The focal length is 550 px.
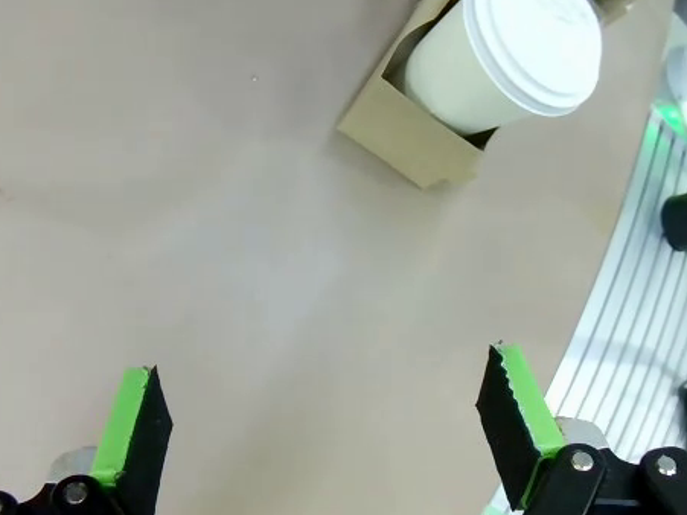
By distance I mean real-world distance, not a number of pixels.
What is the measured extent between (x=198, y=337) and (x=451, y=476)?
0.219m

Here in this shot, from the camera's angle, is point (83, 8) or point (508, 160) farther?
point (508, 160)

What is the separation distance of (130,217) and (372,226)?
0.174 m

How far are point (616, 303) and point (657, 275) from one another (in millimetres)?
98

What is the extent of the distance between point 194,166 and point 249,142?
0.143 feet

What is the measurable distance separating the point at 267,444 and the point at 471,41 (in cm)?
28.3

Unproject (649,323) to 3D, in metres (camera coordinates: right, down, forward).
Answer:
(0.416, 0.092, 0.669)

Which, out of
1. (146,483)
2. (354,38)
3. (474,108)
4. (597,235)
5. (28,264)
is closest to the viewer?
(146,483)

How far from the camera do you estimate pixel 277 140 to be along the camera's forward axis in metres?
0.394

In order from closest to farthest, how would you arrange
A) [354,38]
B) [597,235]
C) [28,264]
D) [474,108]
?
[474,108] → [28,264] → [354,38] → [597,235]

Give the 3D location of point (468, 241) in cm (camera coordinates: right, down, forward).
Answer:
(9.9, -1.2, 43.0)

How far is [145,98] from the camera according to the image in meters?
0.369

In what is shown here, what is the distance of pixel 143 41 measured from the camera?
373 millimetres

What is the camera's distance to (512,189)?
449mm

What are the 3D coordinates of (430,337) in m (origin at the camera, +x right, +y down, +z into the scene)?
(0.065, 0.060, 0.409)

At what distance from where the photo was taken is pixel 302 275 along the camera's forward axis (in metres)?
0.386

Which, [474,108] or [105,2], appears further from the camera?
[105,2]

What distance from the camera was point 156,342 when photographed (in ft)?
1.151

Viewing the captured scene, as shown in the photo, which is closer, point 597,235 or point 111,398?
point 111,398

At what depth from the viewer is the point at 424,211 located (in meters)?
0.421

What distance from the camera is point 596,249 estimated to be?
47.1 cm

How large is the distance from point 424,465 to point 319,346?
0.406 feet

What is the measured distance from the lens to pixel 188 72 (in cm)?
38.1
